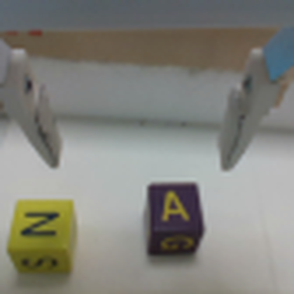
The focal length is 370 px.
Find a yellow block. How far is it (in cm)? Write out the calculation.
Location: (43, 239)
Edge pixels: (42, 201), (42, 271)
Apparent size = 271 − 201 = 70 px
Actual size ≈ 4.5 cm
Distance from the camera = focal length × actual size / apparent size = 370 × 4.5 / 70 = 23.8 cm
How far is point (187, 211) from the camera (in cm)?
24.2
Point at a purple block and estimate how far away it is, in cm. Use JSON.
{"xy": [176, 222], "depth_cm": 23.7}
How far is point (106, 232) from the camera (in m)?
0.268
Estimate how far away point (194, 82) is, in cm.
30.1
